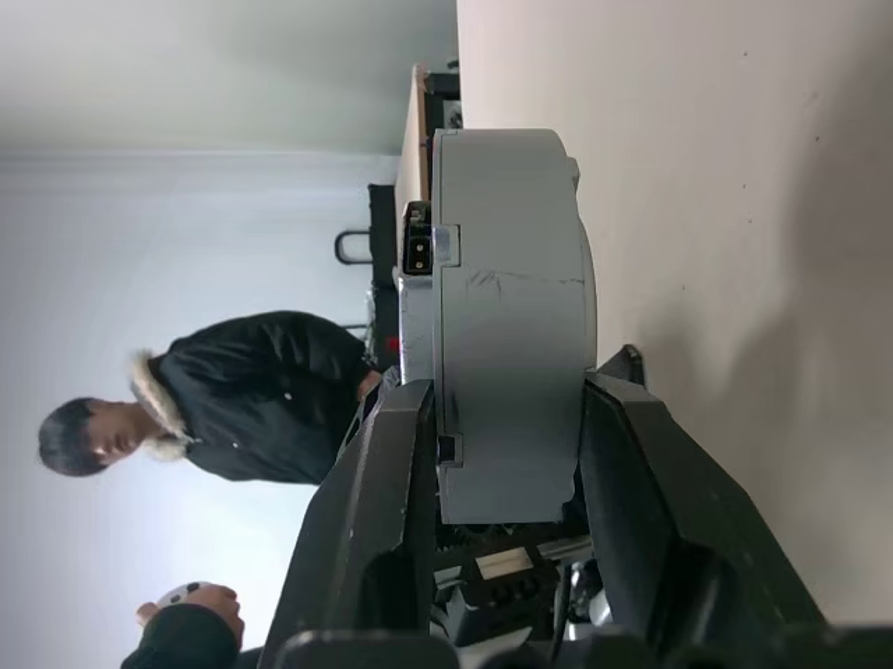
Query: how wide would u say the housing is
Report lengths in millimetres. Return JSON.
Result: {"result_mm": 27}
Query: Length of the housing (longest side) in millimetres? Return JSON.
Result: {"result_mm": 79}
